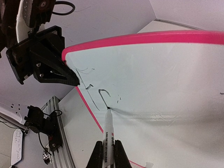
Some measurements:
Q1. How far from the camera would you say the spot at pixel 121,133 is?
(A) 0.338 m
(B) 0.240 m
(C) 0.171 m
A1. C

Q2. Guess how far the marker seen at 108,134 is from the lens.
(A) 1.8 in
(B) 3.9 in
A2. B

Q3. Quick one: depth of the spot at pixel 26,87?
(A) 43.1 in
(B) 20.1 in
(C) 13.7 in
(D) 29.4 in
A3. B

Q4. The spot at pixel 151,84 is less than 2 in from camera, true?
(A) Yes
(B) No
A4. B

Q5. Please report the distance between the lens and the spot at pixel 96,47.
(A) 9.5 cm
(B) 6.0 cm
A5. A

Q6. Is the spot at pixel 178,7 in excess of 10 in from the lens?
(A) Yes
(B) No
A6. A

